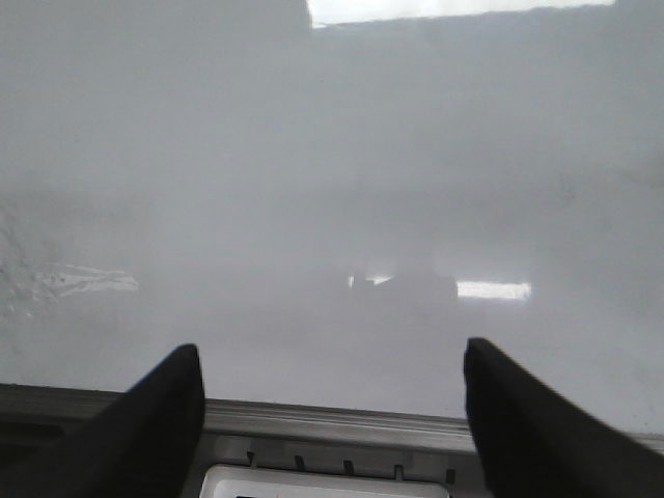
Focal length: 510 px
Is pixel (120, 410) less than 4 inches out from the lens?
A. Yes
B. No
A. Yes
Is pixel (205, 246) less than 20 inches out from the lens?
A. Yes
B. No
A. Yes
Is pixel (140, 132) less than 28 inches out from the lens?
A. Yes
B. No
A. Yes
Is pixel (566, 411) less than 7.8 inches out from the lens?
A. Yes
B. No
A. Yes
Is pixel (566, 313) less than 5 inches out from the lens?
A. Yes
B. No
B. No
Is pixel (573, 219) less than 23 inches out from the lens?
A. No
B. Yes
B. Yes
